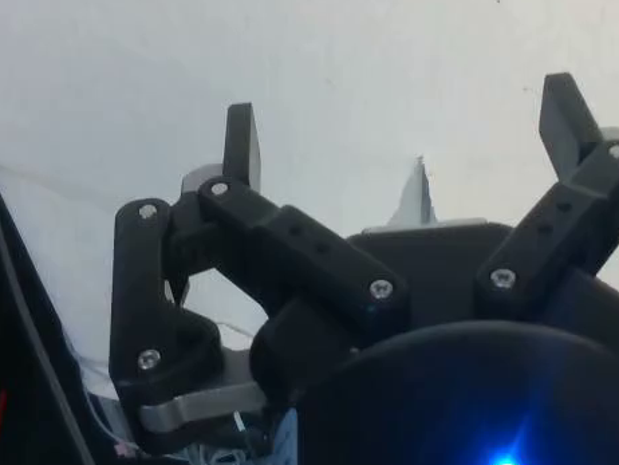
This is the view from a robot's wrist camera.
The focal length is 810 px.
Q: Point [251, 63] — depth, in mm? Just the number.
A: 626
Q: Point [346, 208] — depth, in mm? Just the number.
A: 738
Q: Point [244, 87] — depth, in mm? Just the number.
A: 643
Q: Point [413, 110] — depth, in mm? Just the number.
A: 658
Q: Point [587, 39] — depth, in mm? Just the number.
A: 609
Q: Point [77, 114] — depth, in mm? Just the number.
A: 664
